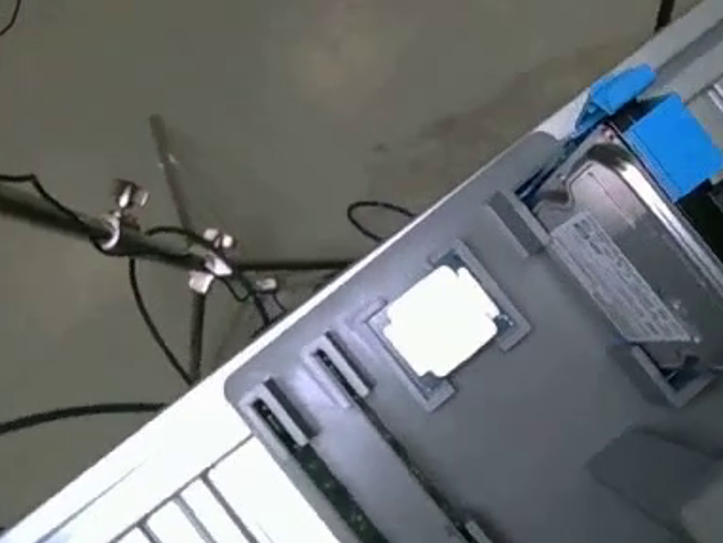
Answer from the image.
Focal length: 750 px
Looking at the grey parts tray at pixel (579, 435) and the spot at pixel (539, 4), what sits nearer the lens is the grey parts tray at pixel (579, 435).
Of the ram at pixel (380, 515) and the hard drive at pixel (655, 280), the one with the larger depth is the ram.
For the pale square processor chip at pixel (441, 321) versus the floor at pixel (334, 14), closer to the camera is the pale square processor chip.
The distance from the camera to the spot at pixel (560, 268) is 354 mm.
